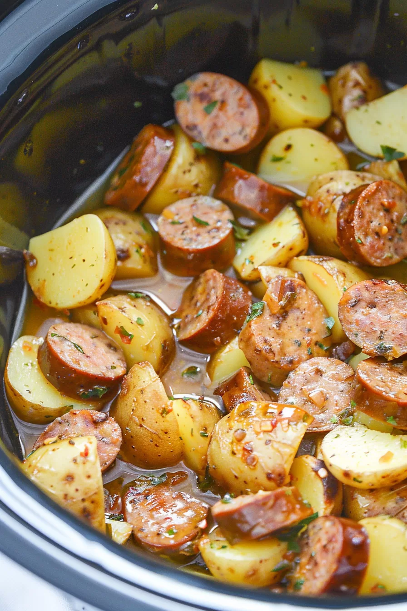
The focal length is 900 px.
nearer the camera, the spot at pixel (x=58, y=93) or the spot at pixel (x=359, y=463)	the spot at pixel (x=359, y=463)
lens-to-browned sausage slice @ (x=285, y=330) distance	328 mm
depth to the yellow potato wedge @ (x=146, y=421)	311 mm
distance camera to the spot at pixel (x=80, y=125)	352 mm
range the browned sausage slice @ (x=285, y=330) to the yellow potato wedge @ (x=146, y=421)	61 mm
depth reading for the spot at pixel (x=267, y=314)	328 mm
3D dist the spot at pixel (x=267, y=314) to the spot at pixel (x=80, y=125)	106 mm
